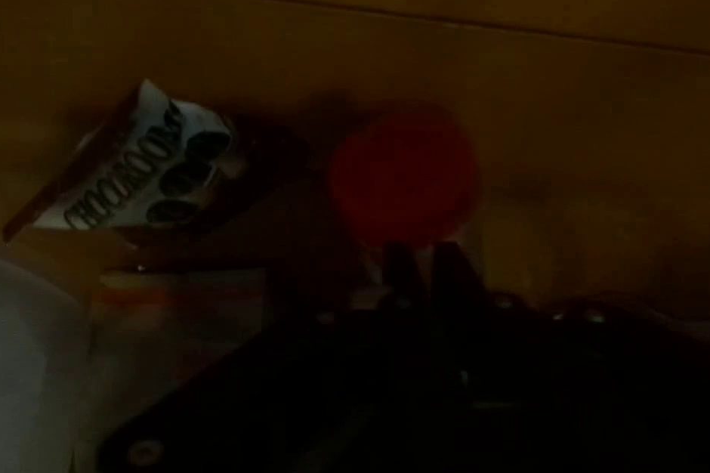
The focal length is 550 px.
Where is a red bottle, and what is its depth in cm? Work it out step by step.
Position in the image: (404, 166)
Edge pixels: (331, 197), (475, 164)
Size in the image = sqrt((475 - 331)^2 + (197 - 164)^2) = 148 px
Physical size ≈ 4.8 cm
Depth = focal length * physical size / size in the image = 550 * 4.8 / 148 = 17.8 cm
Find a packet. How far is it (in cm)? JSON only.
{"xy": [164, 173], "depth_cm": 19.8}
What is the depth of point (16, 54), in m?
0.201
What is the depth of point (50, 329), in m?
0.303
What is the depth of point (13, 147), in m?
0.241
